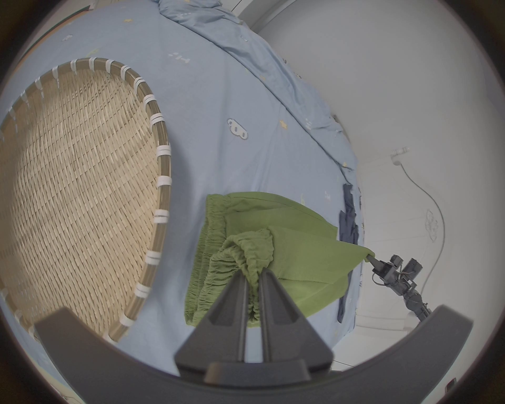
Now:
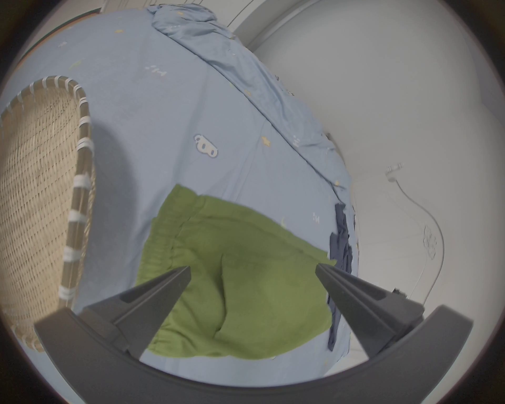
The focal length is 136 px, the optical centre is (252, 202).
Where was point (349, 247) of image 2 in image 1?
[356, 225]
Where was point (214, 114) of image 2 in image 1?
[239, 99]
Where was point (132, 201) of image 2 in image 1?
[183, 179]
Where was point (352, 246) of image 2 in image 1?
[358, 225]
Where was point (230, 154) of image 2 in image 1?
[257, 137]
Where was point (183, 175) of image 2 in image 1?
[224, 155]
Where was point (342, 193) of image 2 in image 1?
[349, 174]
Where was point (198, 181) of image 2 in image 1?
[236, 161]
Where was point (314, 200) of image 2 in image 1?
[325, 179]
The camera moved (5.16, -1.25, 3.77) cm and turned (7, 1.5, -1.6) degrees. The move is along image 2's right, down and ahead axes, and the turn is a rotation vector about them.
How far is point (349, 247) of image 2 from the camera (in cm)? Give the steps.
In image 1: (356, 225)
Lens distortion: too large to triangulate
Depth: about 63.7 cm
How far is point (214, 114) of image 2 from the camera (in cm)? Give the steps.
In image 1: (239, 99)
Lens distortion: too large to triangulate
Depth: about 25.9 cm
